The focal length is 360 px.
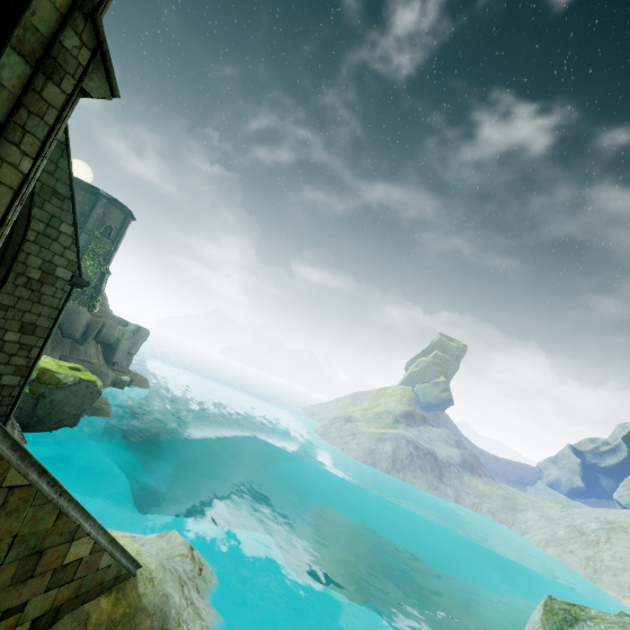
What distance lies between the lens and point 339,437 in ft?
152

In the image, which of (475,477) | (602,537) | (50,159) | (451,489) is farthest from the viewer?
(475,477)

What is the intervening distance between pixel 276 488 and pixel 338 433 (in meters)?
14.4

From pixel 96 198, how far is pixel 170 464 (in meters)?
25.8

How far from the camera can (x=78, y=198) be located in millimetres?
29232

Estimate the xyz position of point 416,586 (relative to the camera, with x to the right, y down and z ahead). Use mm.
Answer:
(7336, 19791, 26056)

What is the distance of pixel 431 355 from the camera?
75.3 metres

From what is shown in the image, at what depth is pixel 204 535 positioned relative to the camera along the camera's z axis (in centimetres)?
1332

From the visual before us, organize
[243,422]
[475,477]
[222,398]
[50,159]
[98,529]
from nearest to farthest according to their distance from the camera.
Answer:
[98,529] < [50,159] < [475,477] < [243,422] < [222,398]

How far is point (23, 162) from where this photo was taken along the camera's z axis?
541cm

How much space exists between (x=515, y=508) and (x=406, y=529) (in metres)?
14.9

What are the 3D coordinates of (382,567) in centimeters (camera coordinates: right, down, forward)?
(498, 1877, 2652)

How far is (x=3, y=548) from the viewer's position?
14.7 feet

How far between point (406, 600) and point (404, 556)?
6.92 m

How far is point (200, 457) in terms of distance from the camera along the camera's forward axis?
141 feet

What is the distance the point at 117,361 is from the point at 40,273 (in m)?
27.7

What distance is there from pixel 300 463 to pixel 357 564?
13.3 m

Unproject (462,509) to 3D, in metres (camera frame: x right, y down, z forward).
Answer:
(15.58, 20.73, 38.34)

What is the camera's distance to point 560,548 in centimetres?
3204

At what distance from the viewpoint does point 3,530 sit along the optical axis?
4.42 meters

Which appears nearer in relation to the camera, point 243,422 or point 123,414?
point 123,414

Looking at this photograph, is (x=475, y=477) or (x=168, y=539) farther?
(x=475, y=477)

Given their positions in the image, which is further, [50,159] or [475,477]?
[475,477]
